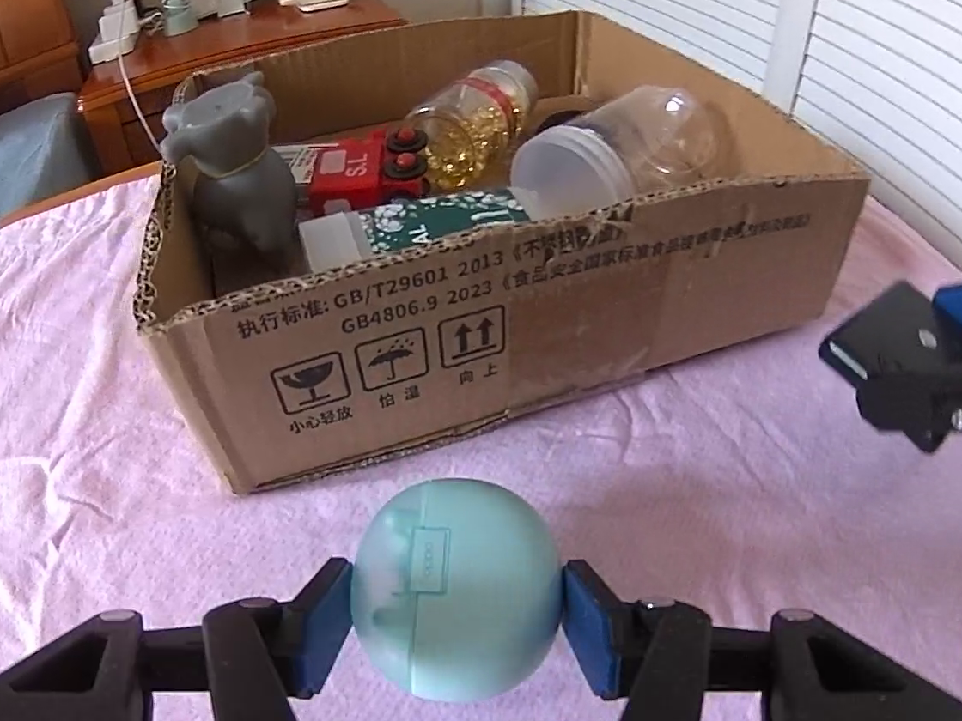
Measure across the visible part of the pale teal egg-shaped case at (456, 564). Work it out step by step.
Physical size ~ 5.2 cm
Edges: (453, 702), (458, 478)
Size in the image = sqrt((458 - 453)**2 + (702 - 478)**2) = 224 px
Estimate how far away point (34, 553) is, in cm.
18.7
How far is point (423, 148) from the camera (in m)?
0.260
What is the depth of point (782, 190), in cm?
17.9
